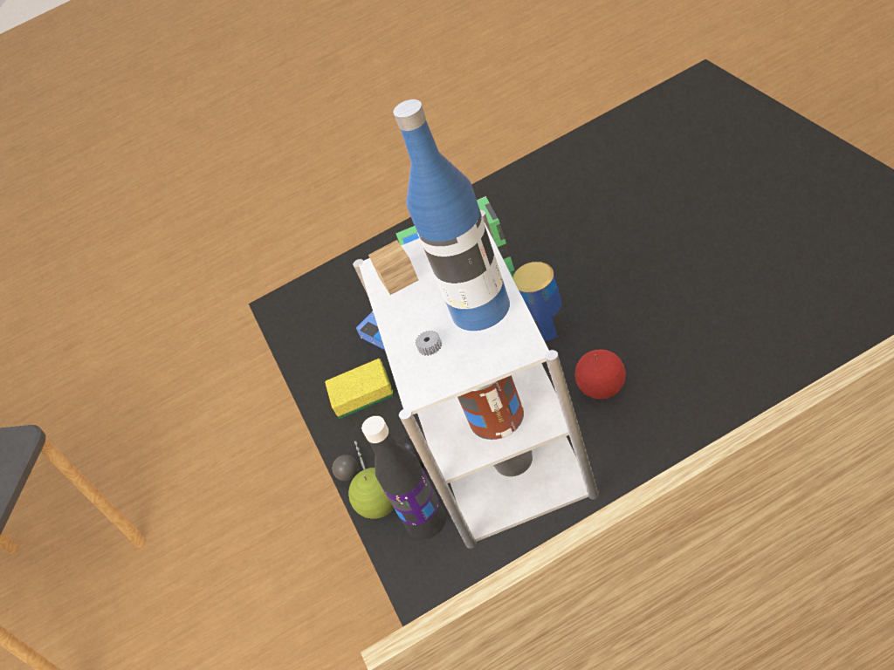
At what distance from the camera does the gear near <428, 343> appear, in feet? Leave out the unit.
3.7
Next: the bottle near <450, 228> or pixel <548, 512>, which is closer to the camera?
bottle near <450, 228>
How far does pixel <740, 612> lie from the point of view of this shot, in feet? Leave out the unit.
3.4
